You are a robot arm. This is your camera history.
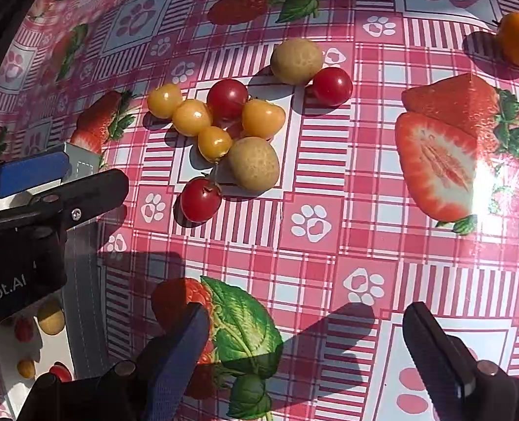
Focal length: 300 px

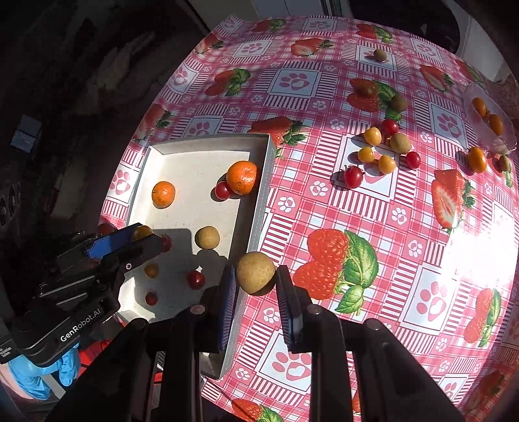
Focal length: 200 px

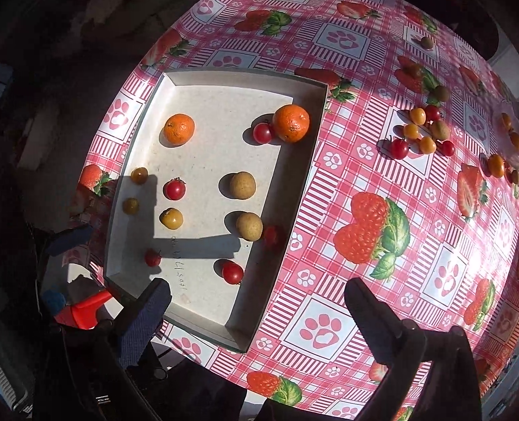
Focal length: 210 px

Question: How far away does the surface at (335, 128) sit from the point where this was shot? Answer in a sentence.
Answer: The surface at (335, 128) sits 209 mm from the camera.

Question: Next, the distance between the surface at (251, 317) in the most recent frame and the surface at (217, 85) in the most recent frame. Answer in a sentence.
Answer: The surface at (251, 317) in the most recent frame and the surface at (217, 85) in the most recent frame are 286 mm apart.

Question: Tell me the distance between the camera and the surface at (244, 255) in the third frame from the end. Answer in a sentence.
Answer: Along the camera's viewing axis, the surface at (244, 255) in the third frame from the end is 157 mm out.

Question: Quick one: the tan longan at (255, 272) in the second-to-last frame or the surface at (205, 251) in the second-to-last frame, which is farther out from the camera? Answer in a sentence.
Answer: Between the surface at (205, 251) in the second-to-last frame and the tan longan at (255, 272) in the second-to-last frame, the object deeper in the scene is the surface at (205, 251) in the second-to-last frame.

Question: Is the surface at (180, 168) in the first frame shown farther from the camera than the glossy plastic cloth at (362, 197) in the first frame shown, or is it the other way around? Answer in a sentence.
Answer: Of the surface at (180, 168) in the first frame shown and the glossy plastic cloth at (362, 197) in the first frame shown, the one farther from the camera is the surface at (180, 168) in the first frame shown.

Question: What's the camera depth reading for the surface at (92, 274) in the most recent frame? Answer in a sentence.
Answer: The distance from the camera to the surface at (92, 274) in the most recent frame is 253 mm.

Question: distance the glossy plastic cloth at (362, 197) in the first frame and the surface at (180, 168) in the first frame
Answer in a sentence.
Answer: The vector from the glossy plastic cloth at (362, 197) in the first frame to the surface at (180, 168) in the first frame has a length of 107 mm.

